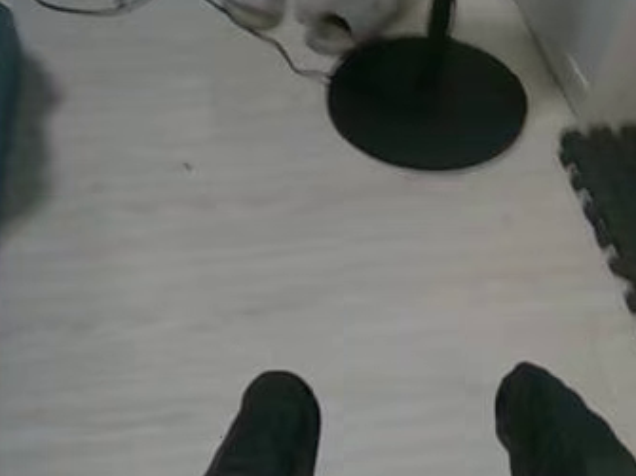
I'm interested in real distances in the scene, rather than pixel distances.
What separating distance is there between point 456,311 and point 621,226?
0.27 metres

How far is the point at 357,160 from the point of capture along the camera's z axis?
43.91 inches

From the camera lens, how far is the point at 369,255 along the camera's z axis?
1.01m

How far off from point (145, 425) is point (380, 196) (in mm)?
444

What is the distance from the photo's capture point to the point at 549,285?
0.99 metres

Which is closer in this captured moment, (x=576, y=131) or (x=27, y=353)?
(x=27, y=353)

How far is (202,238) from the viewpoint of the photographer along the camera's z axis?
102.6cm

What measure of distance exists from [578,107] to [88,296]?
0.77m

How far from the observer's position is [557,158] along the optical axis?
112.0cm

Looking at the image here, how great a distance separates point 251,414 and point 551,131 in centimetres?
113.8

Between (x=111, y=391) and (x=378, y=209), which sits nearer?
(x=111, y=391)

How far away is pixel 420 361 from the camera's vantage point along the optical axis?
3.015ft

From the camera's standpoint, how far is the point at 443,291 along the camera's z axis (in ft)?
3.21

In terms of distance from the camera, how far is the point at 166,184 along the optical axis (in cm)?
108.1

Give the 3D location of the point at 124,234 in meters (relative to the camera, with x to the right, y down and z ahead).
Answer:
(-0.256, -0.003, 1.026)

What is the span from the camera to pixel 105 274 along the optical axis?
38.88 inches

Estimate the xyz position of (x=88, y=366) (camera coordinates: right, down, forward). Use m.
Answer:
(-0.272, 0.154, 0.910)

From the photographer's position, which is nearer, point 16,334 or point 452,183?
point 16,334

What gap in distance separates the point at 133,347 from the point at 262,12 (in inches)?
25.52

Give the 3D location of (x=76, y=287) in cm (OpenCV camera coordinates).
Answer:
(-30.3, 6.4, 97.5)

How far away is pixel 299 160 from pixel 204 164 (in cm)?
13.5
